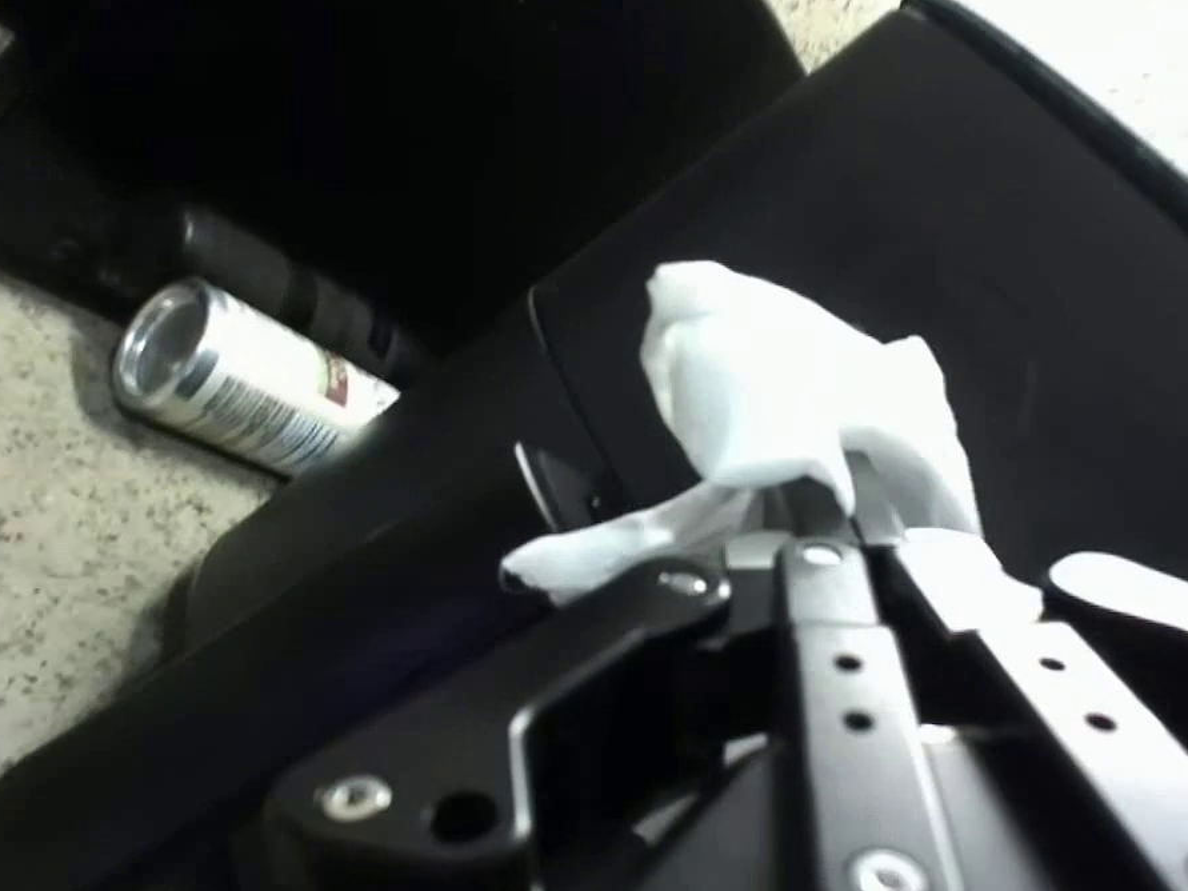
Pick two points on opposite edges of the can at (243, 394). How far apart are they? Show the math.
Physical size ≈ 5.2 cm
Edge pixels: (214, 446), (282, 326)
Size in pixels = √((282 − 214)² + (446 − 326)²) = 138 px
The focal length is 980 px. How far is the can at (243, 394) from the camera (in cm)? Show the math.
Depth = focal length × physical size / size in pixels = 980 × 5.2 / 138 = 36.9 cm
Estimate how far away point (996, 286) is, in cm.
20.7
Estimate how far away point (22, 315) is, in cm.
34.6
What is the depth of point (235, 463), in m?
0.39
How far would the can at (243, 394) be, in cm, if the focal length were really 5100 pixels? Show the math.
Depth = focal length × physical size / size in pixels = 5100 × 5.2 / 138 = 192.2 cm
